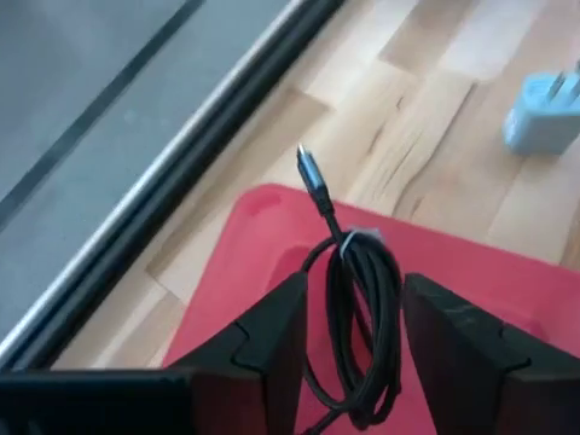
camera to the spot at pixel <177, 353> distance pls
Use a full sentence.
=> Relative to the camera, the spot at pixel <177, 353> sits at a depth of 18.4 centimetres.
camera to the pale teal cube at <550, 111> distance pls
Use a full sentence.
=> Relative to the camera, the pale teal cube at <550, 111> sits at a depth of 20.7 centimetres.
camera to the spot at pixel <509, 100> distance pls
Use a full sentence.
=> Relative to the camera, the spot at pixel <509, 100> sits at a depth of 26.0 centimetres.
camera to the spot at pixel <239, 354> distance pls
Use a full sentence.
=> Relative to the camera, the spot at pixel <239, 354> sits at a depth of 6.2 centimetres.
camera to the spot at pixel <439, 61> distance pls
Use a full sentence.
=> Relative to the camera, the spot at pixel <439, 61> sits at a depth of 28.4 centimetres.
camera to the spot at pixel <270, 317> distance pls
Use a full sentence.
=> Relative to the camera, the spot at pixel <270, 317> sits at a depth of 7.6 centimetres.
